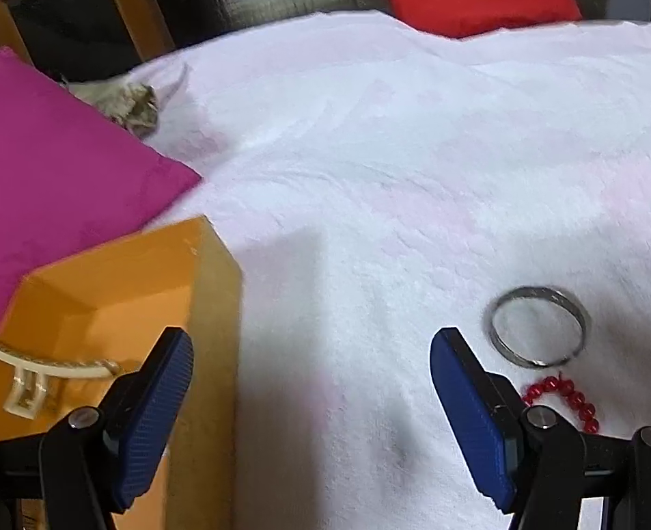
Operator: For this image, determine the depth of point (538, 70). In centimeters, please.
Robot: 42.1 centimeters
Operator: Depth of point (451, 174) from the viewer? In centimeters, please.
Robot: 33.3 centimeters
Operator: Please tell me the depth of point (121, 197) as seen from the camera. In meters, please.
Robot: 0.391 meters
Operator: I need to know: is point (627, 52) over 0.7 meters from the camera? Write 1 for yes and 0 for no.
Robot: 0
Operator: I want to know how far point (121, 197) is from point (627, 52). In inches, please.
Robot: 26.6 inches
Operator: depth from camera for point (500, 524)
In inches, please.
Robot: 6.1 inches
